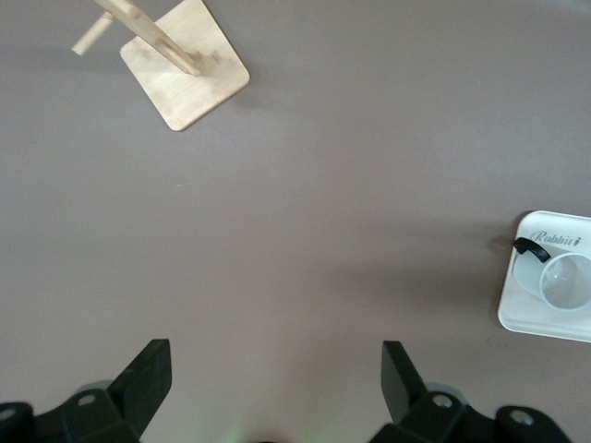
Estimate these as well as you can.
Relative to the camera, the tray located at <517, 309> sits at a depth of 25.2in.
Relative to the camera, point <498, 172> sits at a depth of 24.0in.
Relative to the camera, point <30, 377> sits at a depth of 27.3in.
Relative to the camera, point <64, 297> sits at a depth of 26.2in.
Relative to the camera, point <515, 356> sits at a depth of 25.9in.
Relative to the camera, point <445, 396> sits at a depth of 4.2in.
